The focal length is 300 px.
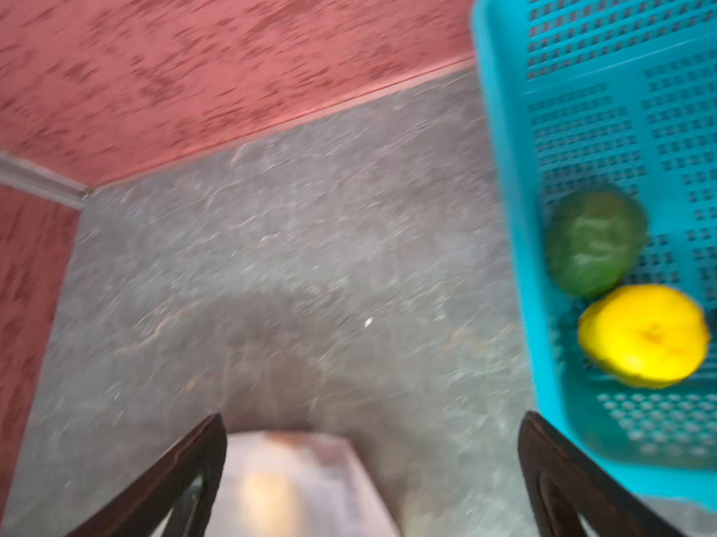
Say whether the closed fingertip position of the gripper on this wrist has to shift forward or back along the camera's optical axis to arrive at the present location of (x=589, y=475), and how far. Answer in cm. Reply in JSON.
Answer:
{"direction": "back", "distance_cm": 3.0}

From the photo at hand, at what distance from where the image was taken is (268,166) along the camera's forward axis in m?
0.46

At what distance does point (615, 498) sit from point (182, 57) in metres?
0.51

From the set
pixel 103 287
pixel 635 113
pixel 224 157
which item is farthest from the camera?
pixel 103 287

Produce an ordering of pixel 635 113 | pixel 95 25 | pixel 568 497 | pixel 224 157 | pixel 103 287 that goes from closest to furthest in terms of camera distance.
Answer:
pixel 568 497 → pixel 635 113 → pixel 95 25 → pixel 224 157 → pixel 103 287

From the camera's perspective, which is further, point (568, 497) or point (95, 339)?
point (95, 339)

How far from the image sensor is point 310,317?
0.37 m

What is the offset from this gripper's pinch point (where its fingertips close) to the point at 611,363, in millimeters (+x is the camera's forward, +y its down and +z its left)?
(105, 13, -171)

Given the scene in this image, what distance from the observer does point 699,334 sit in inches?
7.09

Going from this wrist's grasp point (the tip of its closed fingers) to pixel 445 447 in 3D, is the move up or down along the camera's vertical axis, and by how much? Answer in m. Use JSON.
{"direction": "down", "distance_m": 0.108}

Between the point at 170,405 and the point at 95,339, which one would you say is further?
the point at 95,339

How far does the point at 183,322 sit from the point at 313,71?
0.38 metres

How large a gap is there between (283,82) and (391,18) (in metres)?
0.17

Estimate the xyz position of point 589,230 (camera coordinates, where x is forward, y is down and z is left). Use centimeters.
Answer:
(21.1, -2.6, -16.7)

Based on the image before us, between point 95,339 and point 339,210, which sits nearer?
point 339,210

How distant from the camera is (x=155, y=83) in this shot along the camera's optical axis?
42.1 centimetres

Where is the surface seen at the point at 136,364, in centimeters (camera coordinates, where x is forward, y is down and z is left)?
(47.8, 13.9, 34.1)

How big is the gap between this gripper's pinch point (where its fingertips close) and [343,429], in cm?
25.5

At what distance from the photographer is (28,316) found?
0.62 metres

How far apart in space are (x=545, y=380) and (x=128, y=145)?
0.70m

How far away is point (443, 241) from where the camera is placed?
1.059 feet

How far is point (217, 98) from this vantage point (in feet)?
1.46

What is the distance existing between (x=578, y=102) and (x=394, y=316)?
0.911ft

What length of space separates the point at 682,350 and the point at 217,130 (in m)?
0.61

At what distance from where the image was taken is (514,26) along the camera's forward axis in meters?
0.26

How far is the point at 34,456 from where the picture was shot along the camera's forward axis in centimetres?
53.0

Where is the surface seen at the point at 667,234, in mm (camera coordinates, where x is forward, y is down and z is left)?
(242, -26, -259)
